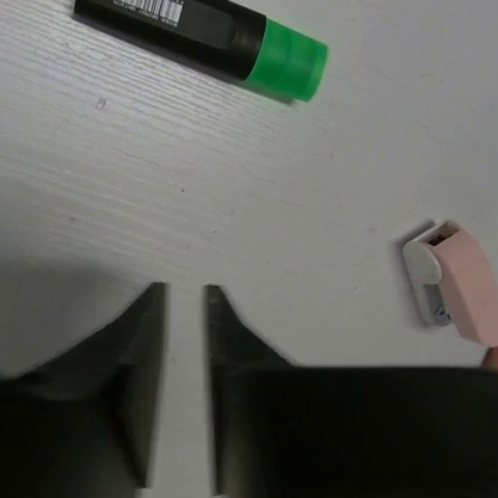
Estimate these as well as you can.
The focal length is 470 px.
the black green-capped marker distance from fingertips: 107 mm
